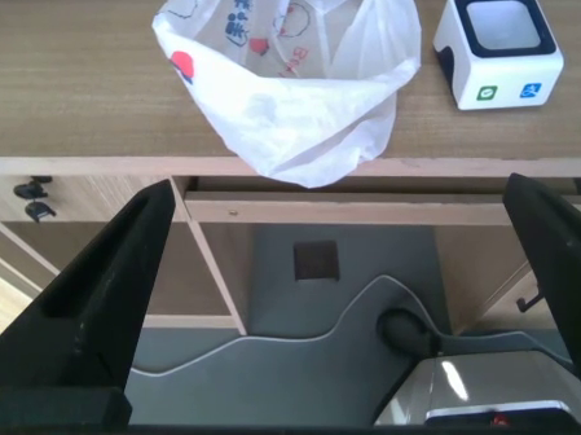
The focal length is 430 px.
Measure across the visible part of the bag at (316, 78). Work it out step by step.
Real span ≈ 22.0 cm
Opposite edges: (183, 78), (410, 78)
Span in the image = 410 - 183 = 227 px
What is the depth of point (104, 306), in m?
0.09
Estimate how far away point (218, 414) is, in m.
0.93
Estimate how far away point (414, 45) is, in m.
0.46
